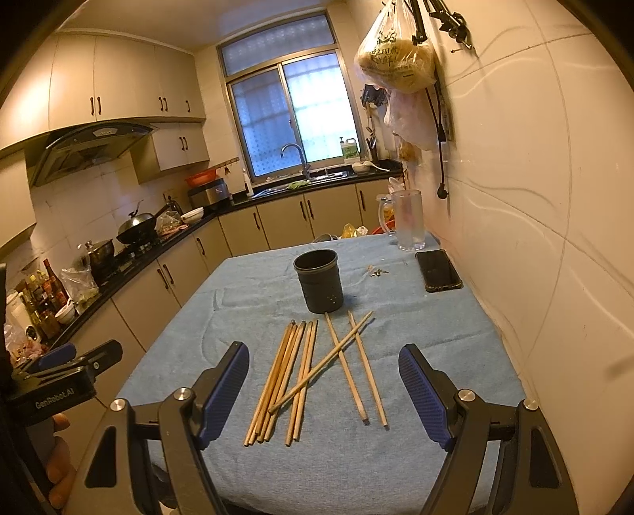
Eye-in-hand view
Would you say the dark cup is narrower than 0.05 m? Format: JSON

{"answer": false}

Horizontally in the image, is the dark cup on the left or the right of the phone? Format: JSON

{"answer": "left"}

